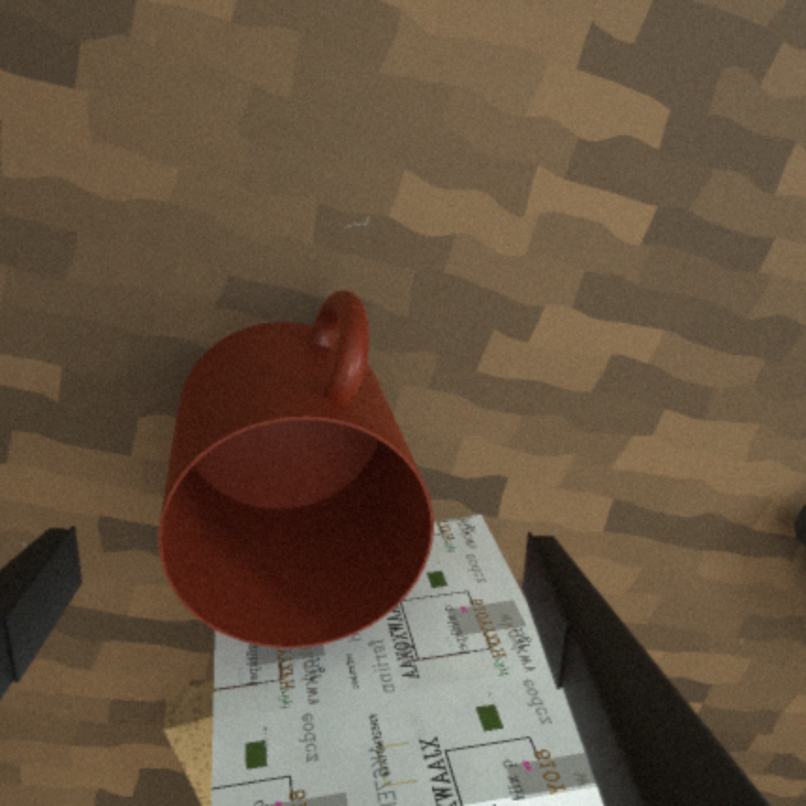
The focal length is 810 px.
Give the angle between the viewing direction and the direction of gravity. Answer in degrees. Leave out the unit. 26
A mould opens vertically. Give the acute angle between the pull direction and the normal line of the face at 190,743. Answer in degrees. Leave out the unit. 0
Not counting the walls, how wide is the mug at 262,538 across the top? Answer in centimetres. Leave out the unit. 9.0
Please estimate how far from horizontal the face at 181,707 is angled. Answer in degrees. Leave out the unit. 90
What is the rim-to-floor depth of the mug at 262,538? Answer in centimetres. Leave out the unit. 9.4
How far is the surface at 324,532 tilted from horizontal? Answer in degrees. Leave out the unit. 89
